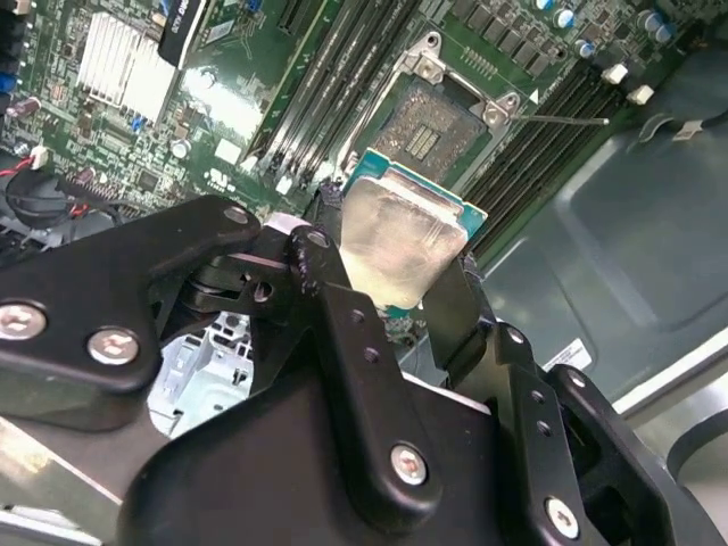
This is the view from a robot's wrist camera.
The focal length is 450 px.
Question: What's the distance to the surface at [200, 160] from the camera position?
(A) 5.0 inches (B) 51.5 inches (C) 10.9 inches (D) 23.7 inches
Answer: C

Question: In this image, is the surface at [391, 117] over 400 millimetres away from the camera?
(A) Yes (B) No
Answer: B

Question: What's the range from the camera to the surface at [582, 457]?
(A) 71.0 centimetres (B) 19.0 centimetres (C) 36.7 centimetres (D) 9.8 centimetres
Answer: D

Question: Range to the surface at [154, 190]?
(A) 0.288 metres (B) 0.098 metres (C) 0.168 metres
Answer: A

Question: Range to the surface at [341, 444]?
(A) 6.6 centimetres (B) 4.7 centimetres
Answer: A

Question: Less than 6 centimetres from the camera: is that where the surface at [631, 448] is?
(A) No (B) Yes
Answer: A

